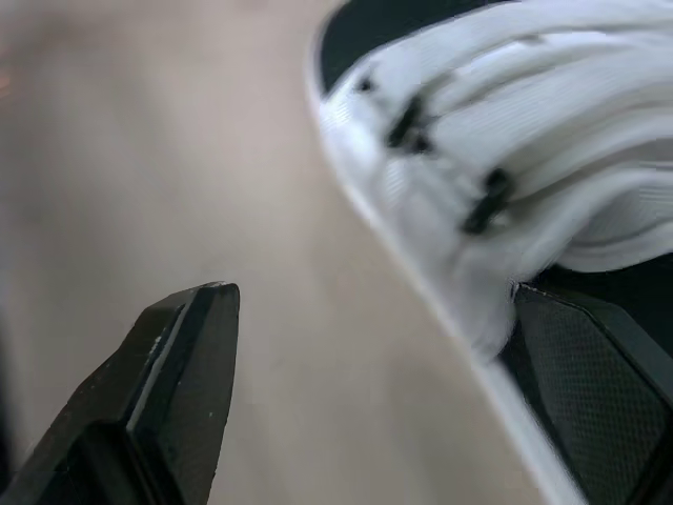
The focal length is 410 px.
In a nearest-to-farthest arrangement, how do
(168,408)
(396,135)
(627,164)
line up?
(168,408) → (627,164) → (396,135)

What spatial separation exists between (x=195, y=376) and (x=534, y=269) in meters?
0.073

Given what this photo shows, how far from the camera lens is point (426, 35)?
0.110 metres

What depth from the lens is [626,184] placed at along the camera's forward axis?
84mm

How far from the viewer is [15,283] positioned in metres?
0.172

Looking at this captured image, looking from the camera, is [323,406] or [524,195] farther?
[323,406]

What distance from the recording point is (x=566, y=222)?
86 millimetres

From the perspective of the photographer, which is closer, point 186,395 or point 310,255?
point 186,395

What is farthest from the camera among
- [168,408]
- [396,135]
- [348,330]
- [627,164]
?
[348,330]

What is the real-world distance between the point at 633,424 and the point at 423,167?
0.218 ft

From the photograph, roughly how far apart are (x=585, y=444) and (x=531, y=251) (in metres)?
0.038

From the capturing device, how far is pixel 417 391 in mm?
124

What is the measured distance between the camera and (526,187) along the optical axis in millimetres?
87

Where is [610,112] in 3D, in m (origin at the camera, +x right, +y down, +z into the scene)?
(0.056, -0.029, 0.084)

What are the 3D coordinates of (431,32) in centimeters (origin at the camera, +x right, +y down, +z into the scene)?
(2.6, -5.9, 11.0)

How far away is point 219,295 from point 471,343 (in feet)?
0.202

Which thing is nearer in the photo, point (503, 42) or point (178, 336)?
point (178, 336)

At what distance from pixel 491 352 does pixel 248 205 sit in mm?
109

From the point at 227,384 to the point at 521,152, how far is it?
0.254ft

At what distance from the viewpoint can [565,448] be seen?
0.253 feet

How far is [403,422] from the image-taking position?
120 millimetres

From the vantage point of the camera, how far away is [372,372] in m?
0.130

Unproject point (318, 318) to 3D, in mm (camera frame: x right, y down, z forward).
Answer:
(-6, 22, 141)
